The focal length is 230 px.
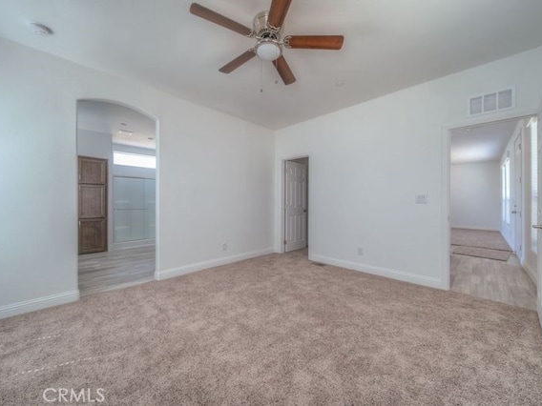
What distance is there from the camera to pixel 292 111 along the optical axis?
4240 mm

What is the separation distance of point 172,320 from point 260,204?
123 inches

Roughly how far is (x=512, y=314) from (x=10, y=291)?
5.23 metres

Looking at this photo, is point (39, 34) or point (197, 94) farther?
point (197, 94)

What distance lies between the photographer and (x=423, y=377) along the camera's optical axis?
5.03ft

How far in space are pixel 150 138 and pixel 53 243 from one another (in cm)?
382

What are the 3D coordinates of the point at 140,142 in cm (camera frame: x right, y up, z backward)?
(-345, 161, -633)

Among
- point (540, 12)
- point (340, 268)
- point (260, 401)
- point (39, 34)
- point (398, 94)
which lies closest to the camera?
point (260, 401)

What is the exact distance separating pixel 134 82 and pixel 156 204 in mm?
1744

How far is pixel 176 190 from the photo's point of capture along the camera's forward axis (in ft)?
12.4

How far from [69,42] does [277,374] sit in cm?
370

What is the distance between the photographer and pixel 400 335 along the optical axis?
201 cm

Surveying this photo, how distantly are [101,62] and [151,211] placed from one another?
485 centimetres

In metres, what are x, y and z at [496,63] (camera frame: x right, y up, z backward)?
(2.65, 1.64, -2.66)

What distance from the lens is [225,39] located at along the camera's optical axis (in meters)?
2.40

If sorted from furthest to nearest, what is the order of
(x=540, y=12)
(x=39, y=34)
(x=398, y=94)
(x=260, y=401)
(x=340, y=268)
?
(x=340, y=268), (x=398, y=94), (x=39, y=34), (x=540, y=12), (x=260, y=401)

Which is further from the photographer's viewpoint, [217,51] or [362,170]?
[362,170]

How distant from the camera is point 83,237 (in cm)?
544

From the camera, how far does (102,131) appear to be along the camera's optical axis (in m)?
5.54

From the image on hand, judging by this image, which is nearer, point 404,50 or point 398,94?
point 404,50

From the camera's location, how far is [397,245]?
11.4 feet

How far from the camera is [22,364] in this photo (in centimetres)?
176

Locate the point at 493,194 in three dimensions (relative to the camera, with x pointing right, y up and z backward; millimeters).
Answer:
(8794, 317, -8946)
